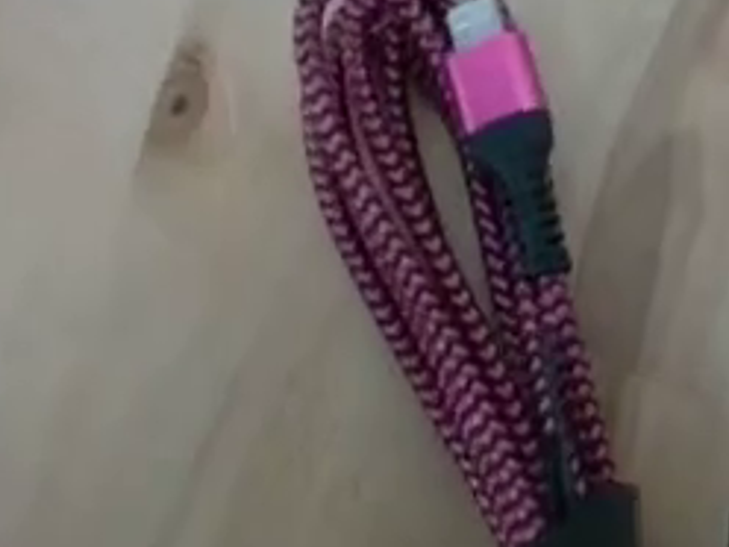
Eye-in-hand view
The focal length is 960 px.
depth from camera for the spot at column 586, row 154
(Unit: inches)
4.9 in
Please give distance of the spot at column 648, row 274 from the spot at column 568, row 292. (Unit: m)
0.011 m
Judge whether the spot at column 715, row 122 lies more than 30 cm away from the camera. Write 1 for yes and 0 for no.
0
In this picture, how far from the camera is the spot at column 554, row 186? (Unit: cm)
11.8 cm
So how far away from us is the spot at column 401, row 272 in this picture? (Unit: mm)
122 mm
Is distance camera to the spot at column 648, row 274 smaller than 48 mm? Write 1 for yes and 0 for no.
0
